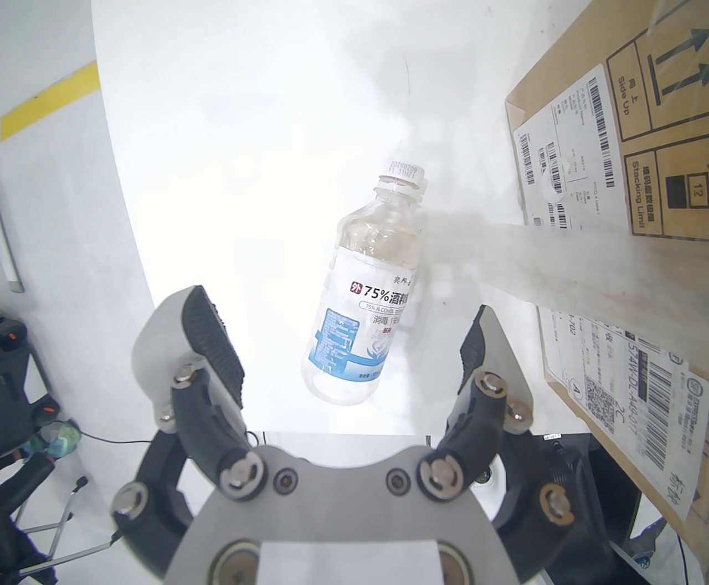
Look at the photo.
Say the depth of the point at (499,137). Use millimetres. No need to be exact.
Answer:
190
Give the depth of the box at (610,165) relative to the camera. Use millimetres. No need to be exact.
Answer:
101
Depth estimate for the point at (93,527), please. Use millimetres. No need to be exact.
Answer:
1525
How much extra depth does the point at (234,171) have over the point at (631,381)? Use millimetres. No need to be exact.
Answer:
115
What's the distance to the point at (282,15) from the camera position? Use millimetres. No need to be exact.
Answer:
191
